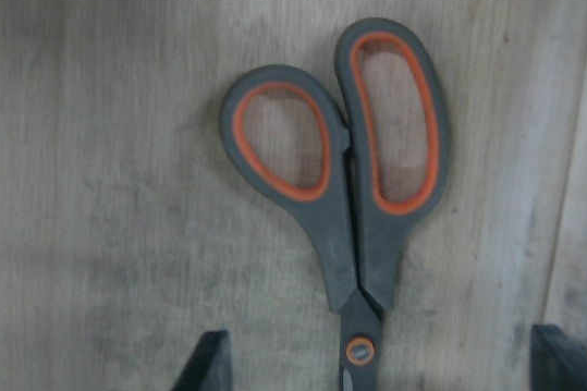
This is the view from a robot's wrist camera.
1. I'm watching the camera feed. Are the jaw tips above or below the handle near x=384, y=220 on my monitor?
below
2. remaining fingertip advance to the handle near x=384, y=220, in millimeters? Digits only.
22
